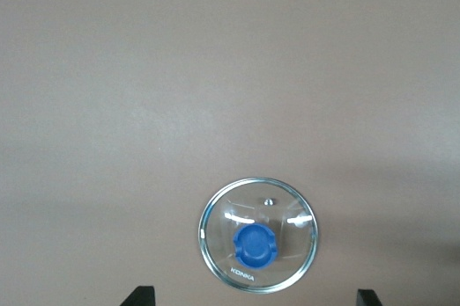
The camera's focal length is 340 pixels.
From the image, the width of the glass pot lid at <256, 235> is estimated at one hundred seventy-four millimetres.
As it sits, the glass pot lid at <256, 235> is fifty-three millimetres tall.
